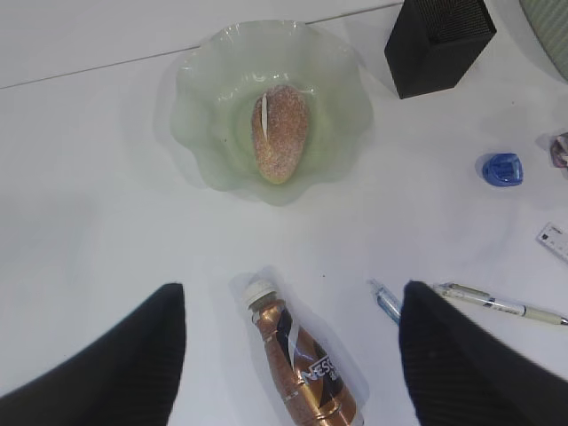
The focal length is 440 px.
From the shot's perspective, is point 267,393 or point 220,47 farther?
point 220,47

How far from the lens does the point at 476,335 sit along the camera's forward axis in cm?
9.0

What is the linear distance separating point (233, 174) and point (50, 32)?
0.31 metres

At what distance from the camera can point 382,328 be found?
0.46 meters

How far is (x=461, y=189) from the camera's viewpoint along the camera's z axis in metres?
0.51

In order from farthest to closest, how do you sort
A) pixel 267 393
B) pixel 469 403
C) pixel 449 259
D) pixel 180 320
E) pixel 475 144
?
pixel 475 144
pixel 449 259
pixel 267 393
pixel 180 320
pixel 469 403

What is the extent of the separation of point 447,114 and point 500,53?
0.378 ft

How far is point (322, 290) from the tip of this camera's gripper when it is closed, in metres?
0.36

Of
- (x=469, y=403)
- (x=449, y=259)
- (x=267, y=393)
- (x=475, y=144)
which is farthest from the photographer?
(x=475, y=144)

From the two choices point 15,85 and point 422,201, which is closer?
point 422,201

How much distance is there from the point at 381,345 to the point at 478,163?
0.24 metres

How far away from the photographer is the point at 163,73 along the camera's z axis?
1.778 feet

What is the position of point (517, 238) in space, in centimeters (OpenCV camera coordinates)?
(26.1, 4.5, 49.2)

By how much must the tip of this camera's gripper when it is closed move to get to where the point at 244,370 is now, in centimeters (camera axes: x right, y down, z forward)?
(-4.3, 14.4, 32.6)

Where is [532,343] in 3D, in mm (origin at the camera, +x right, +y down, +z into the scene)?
(259, 152, 460)

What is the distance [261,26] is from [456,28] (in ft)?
0.69

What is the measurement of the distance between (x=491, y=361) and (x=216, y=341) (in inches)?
16.02

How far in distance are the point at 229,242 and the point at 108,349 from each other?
0.40 metres

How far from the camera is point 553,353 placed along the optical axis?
0.46 meters

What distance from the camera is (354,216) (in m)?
0.49

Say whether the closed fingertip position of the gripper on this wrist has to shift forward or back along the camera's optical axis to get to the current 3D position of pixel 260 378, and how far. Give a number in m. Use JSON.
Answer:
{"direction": "forward", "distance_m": 0.324}

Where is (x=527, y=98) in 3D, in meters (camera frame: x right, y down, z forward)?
(0.299, -0.122, 0.542)

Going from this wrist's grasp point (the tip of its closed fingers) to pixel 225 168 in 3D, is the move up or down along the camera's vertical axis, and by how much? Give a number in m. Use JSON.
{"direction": "up", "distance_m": 0.065}

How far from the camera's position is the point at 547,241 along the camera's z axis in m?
0.49

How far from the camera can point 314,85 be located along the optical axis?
52.7 cm

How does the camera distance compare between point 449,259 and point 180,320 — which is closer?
point 180,320

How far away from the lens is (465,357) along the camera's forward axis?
8.2 cm
